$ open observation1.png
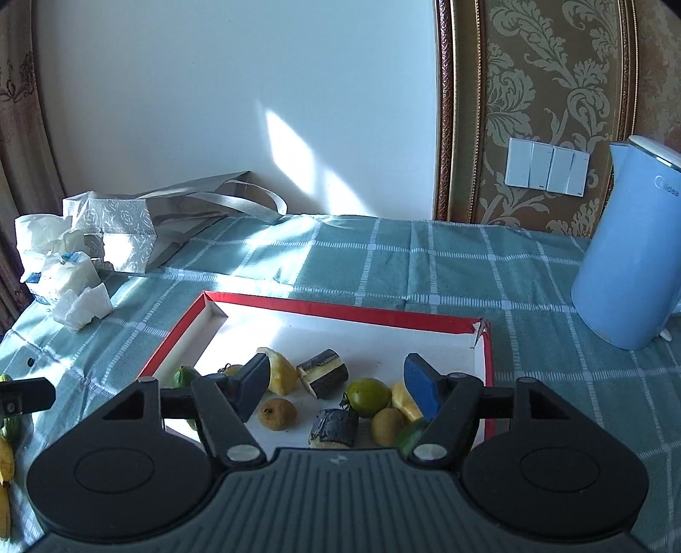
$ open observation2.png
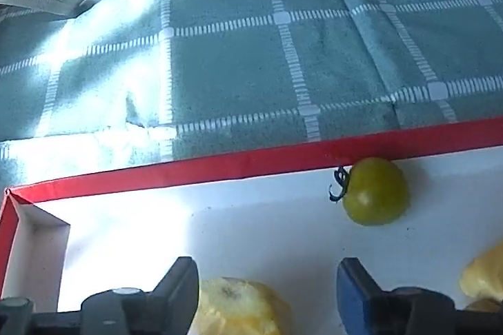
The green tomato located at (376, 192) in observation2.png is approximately 3.3 centimeters in width.
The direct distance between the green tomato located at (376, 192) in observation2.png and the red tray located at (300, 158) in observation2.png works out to 4.4 centimeters.
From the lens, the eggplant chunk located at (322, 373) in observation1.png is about 26.1 centimeters away.
